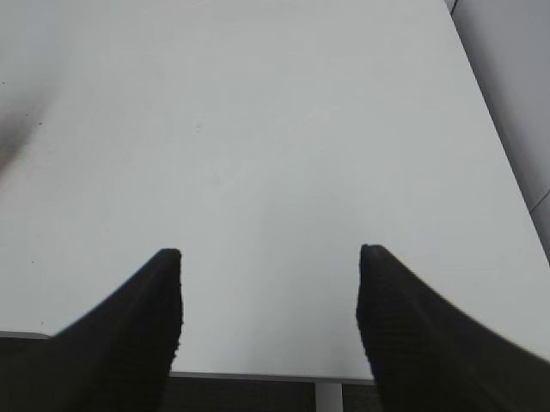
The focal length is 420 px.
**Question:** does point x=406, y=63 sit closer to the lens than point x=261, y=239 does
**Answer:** No

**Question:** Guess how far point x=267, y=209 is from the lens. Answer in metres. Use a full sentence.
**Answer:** From where the picture was taken, point x=267, y=209 is about 0.392 meters away.

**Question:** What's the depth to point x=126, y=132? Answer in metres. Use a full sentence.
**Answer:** By my estimate, point x=126, y=132 is 0.437 meters from the camera.

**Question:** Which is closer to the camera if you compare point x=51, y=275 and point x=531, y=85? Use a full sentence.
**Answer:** In the depth comparison of point x=51, y=275 and point x=531, y=85, the closer one is point x=51, y=275.

